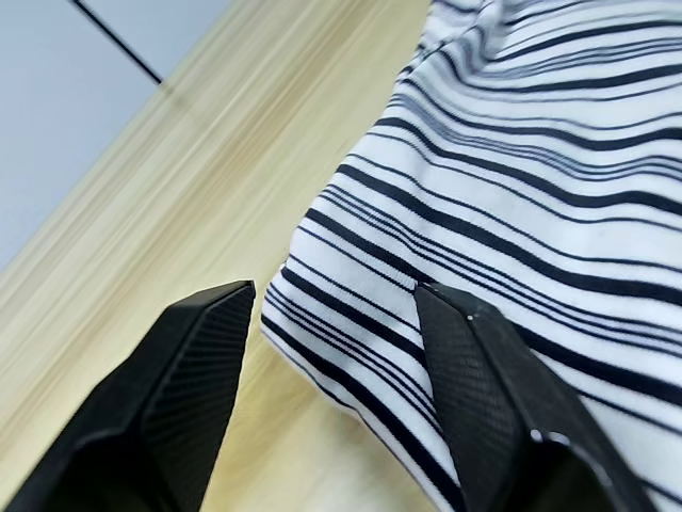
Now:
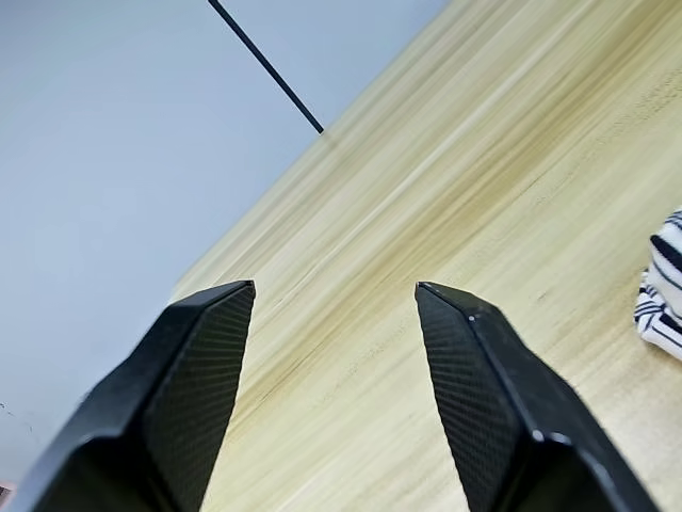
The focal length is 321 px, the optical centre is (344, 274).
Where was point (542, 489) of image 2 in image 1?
on the gripper
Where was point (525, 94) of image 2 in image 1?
out of view
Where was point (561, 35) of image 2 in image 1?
out of view
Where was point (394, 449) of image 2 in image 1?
hidden
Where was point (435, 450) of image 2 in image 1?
hidden
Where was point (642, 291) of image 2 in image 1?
moved
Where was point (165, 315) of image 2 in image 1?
on the gripper
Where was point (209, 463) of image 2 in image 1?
on the gripper
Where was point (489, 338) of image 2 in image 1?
on the gripper
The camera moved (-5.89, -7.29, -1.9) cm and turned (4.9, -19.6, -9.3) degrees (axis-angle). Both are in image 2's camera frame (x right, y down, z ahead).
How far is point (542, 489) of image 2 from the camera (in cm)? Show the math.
In image 1: it moves with the camera, so can't triangulate
Estimated depth ≈ 5.2 cm
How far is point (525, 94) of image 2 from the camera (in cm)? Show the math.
In image 1: out of view, so can't triangulate
Estimated depth ≈ 31.1 cm
